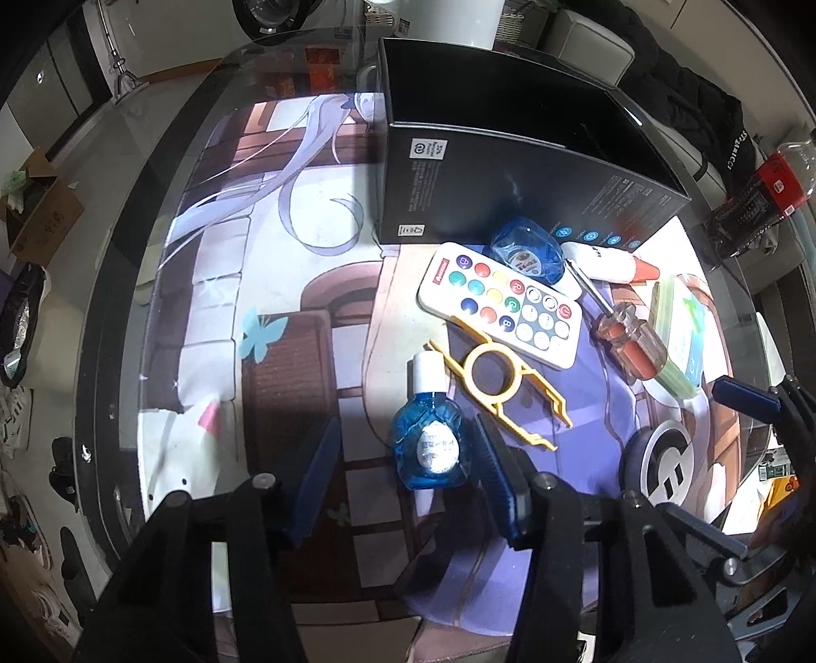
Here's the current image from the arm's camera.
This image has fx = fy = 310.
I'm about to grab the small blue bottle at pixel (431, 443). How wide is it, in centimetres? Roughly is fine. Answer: 3
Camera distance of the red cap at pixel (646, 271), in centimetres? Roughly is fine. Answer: 16
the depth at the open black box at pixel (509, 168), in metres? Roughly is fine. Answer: 0.11
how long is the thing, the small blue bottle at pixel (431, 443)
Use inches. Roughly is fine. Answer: 2
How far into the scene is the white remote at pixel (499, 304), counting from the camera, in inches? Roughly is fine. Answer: 6
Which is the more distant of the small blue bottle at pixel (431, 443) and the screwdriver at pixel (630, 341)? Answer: screwdriver
